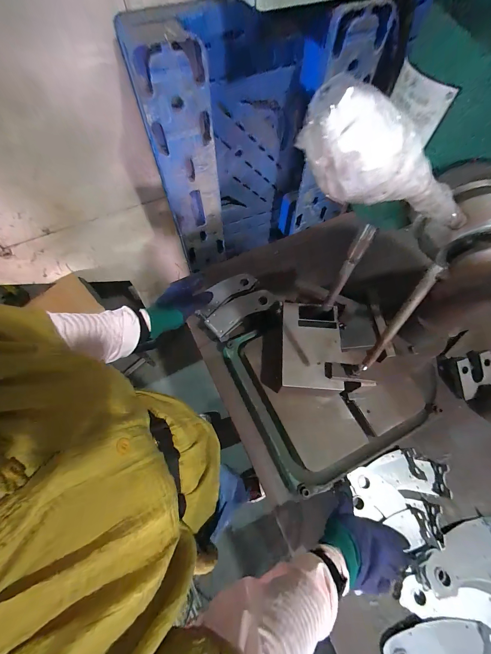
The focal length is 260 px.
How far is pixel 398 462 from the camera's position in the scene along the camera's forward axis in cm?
55.8

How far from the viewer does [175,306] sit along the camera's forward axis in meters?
0.545

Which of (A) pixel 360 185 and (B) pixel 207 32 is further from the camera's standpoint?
(B) pixel 207 32

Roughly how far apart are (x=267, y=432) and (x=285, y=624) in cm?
28.3

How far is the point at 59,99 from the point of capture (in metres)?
0.649

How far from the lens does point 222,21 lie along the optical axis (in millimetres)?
553

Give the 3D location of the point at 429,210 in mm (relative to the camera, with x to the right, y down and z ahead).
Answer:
(121, -77, 171)

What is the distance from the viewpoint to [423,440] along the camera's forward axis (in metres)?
0.576

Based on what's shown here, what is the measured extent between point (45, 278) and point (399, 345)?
44.23 inches

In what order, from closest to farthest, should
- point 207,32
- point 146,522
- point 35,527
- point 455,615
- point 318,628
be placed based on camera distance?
1. point 35,527
2. point 146,522
3. point 318,628
4. point 455,615
5. point 207,32

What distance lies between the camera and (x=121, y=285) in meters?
1.117

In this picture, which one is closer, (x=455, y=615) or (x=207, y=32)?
(x=455, y=615)

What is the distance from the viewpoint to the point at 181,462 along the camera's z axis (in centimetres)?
35.7

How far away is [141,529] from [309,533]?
411 mm

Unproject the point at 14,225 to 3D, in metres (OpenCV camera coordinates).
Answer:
(-0.655, -0.287, 0.741)

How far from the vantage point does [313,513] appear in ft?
1.656

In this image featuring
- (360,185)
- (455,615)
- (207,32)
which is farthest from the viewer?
(207,32)

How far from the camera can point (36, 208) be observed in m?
0.716

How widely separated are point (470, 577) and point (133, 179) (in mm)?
1220

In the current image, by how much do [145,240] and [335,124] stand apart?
1.028 meters

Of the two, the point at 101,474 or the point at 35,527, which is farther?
the point at 101,474

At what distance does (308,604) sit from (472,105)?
529mm

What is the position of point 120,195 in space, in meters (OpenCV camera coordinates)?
(-0.398, -0.417, 0.830)
